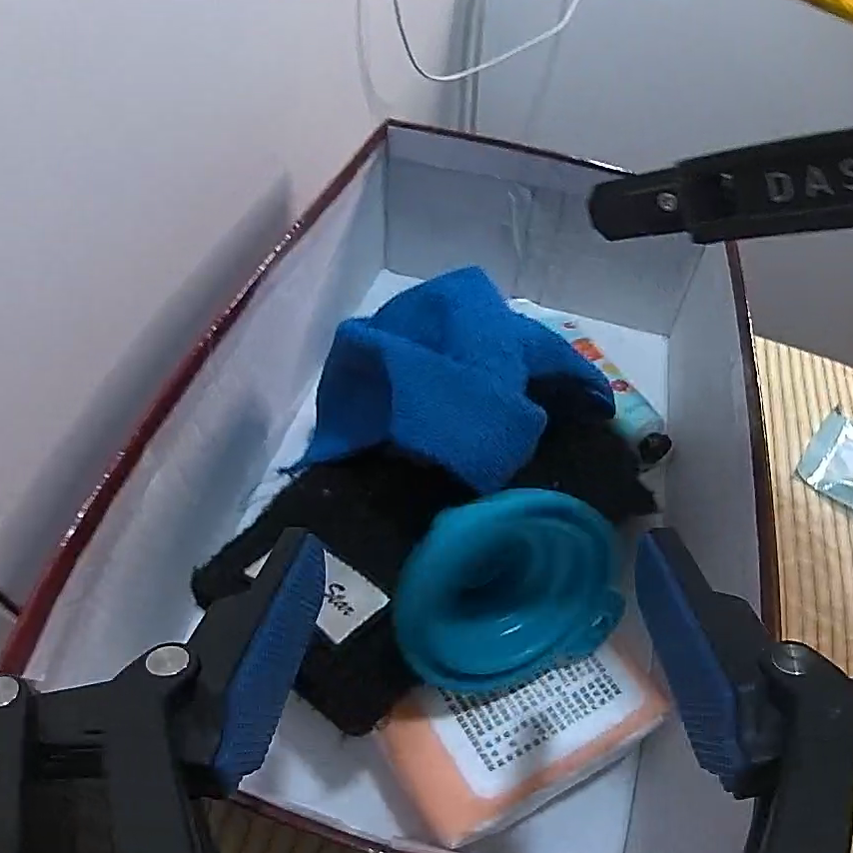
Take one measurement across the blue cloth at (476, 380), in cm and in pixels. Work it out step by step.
Physical size ≈ 10.7 cm
Opposite edges: (328, 358), (612, 400)
Apparent size = √((612 - 328)² + (400 - 358)²) = 287 px
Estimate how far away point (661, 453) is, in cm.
28.4
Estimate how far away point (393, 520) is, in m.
0.196
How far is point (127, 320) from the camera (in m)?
0.198
